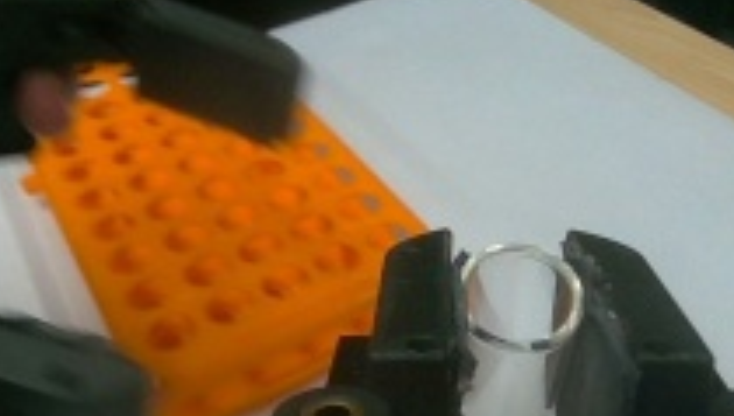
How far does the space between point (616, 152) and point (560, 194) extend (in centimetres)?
5.0

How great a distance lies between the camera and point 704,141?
41.3 cm

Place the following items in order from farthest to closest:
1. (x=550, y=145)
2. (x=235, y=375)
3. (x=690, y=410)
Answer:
1. (x=550, y=145)
2. (x=235, y=375)
3. (x=690, y=410)

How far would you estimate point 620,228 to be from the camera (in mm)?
365

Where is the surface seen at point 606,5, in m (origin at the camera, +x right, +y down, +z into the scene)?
(0.187, -0.157, 0.585)

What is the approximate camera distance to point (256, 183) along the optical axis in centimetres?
33.4

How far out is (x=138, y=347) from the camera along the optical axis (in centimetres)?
26.8

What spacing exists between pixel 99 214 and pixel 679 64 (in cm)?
38.8

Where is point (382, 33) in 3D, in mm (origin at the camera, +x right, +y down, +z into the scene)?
(12, -119, 531)

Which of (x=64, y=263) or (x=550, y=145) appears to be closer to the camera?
(x=64, y=263)

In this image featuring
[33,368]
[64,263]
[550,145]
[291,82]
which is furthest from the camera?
[550,145]

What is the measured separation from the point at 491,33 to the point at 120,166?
0.28 metres

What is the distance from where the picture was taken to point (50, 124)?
17.5cm

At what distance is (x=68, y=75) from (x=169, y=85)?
0.072 ft

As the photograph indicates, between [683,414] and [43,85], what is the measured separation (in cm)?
15.1

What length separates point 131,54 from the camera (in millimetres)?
182

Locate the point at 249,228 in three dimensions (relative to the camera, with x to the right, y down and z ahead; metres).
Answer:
(-0.046, 0.009, 0.311)

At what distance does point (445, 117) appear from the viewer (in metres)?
0.45

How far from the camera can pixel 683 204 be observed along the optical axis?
0.38 meters

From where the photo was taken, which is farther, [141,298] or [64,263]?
[64,263]

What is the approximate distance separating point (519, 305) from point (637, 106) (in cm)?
39.5

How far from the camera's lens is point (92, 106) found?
390 mm

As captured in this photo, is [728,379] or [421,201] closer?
[728,379]
